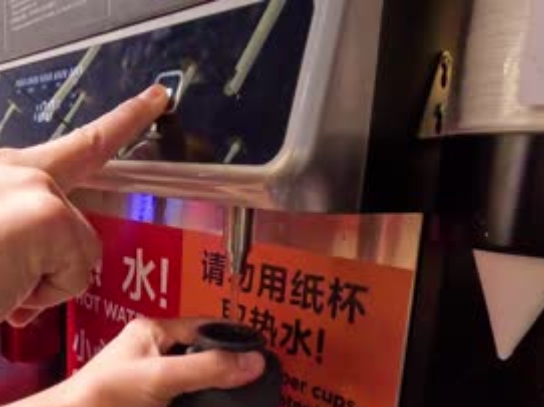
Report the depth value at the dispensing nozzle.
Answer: Along the camera's viewing axis, the dispensing nozzle is 405 millimetres out.
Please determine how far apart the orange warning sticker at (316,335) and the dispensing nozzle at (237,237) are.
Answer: As the crow flies, the orange warning sticker at (316,335) to the dispensing nozzle at (237,237) is 118 millimetres.
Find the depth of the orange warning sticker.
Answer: The distance between the lens and the orange warning sticker is 479 millimetres.
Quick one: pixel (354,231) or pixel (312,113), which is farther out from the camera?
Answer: Of pixel (312,113) and pixel (354,231), the camera is farther from pixel (354,231).
